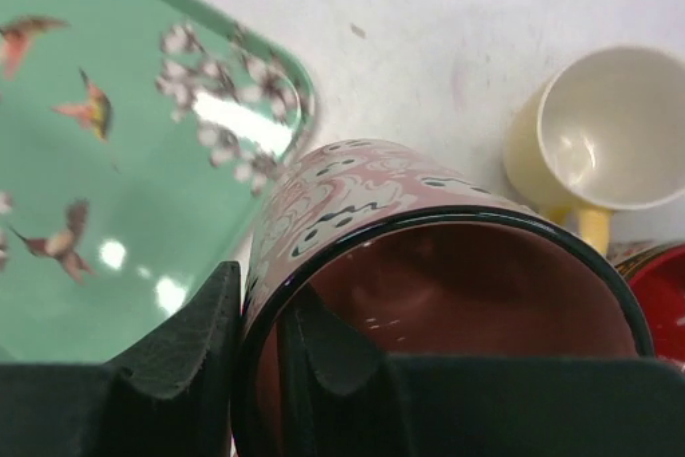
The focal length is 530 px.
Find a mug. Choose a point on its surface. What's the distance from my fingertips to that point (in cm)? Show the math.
Where the fingertips would meet: at (258, 275), depth ≈ 14.9 cm
Mug: at (602, 142), depth ≈ 32.9 cm
Forward = object depth − fingertip depth = 32.9 − 14.9 = 18.0 cm
Right of the fingertips ≈ 21.3 cm
Down from the fingertips ≈ -6.0 cm
Total distance = √(forward² + right² + down²) = √(18.0² + 21.3² + (-6.0)²) = 28.5 cm
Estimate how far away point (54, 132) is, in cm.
39.8
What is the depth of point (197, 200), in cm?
37.7
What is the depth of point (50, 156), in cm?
39.7
